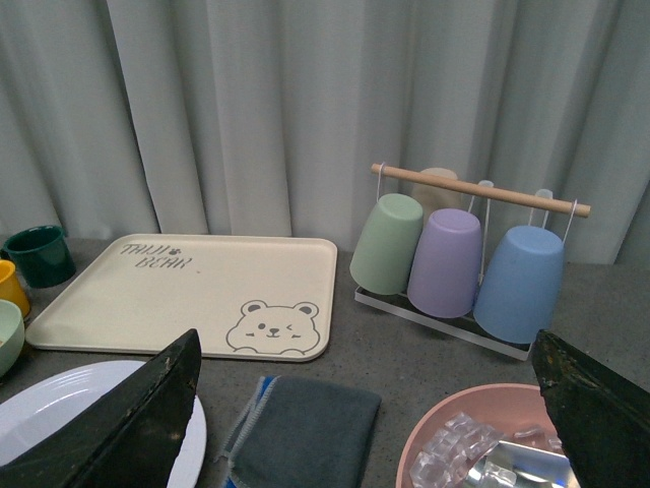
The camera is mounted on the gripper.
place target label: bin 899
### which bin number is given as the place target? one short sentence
The place target is bin 899.

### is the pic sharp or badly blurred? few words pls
sharp, not badly blurred

### Distance from pixel (274, 139) to the pink bowl at (447, 402)? Round it.
roughly 17 inches

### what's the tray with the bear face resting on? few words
on the dark grey tabletop

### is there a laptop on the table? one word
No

### From this vantage point, how far off is the pink bowl at (447, 402)? Round it.
roughly 12 inches

